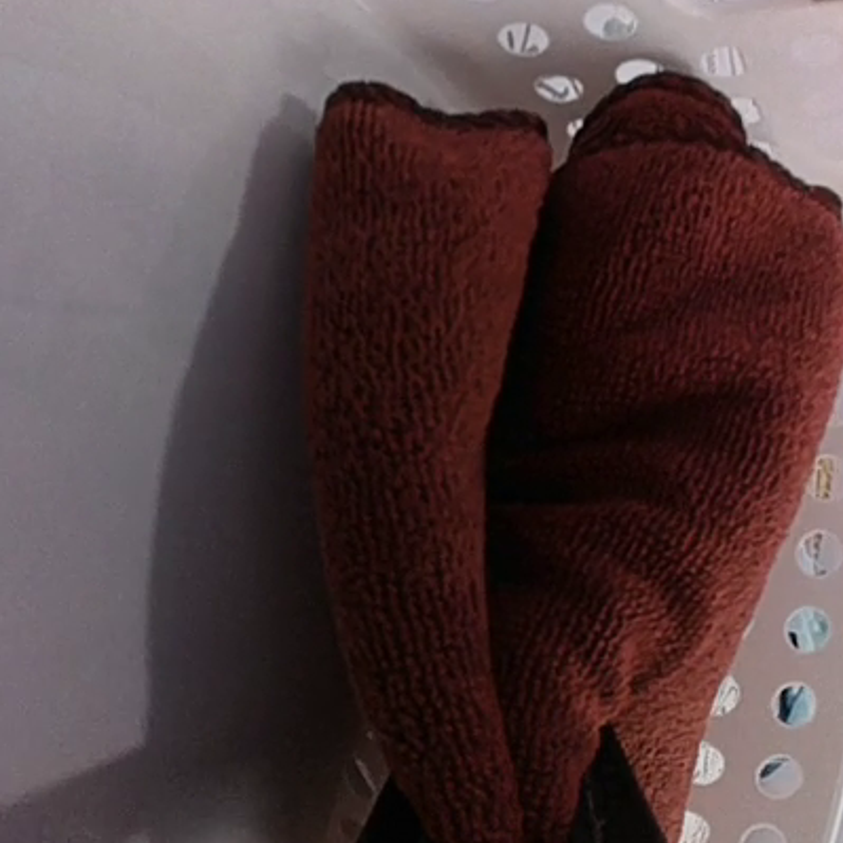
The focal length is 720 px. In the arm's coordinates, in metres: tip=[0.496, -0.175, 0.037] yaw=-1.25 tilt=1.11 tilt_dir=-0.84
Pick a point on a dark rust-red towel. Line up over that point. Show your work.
Dark rust-red towel: at (427, 199)
Spot straight below the gripper: (511, 738)
Offset right in the picture: about -0.013 m
Offset up in the picture: about 0.073 m
Picture right, in the arm's axes = (cos(yaw), sin(yaw)) = (cos(-1.25), sin(-1.25)) = (0.315, -0.949)
Picture up, in the arm's axes = (-sin(yaw), cos(yaw)) = (0.949, 0.315)
Move = offset right * picture right + offset up * picture up = -0.013 * (0.315, -0.949) + 0.073 * (0.949, 0.315) = (0.065, 0.035) m
Goal = tip + move = (0.496, -0.175) + (0.065, 0.035) = (0.561, -0.140) m
Length of the move = sqrt(0.065^2 + 0.035^2) = 0.074 m
Lined up before moving (within 0.02 m)? 0.074 >= 0.02, so no
